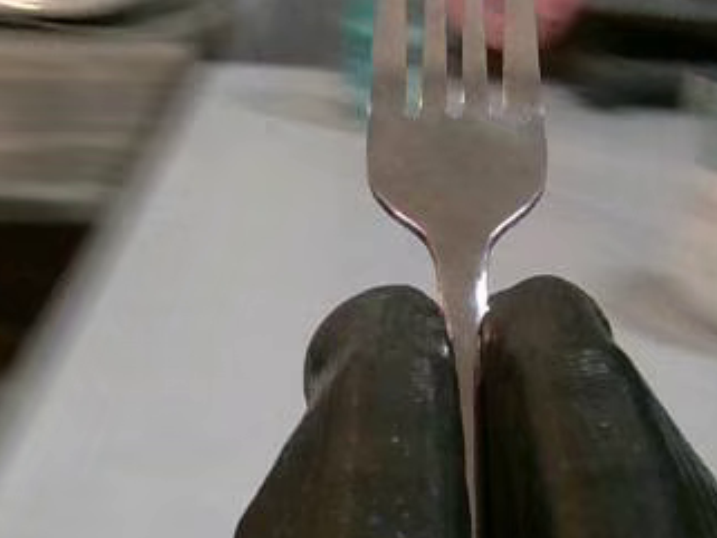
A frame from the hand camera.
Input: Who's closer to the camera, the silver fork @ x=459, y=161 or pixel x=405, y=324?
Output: pixel x=405, y=324
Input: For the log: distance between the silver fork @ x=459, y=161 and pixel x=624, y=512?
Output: 6.9 cm
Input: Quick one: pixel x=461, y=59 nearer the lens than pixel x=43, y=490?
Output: yes
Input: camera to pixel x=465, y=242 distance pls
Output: 11.4 cm
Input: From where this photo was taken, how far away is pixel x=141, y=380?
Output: 32.2 cm
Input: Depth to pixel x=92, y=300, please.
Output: 37.2 cm
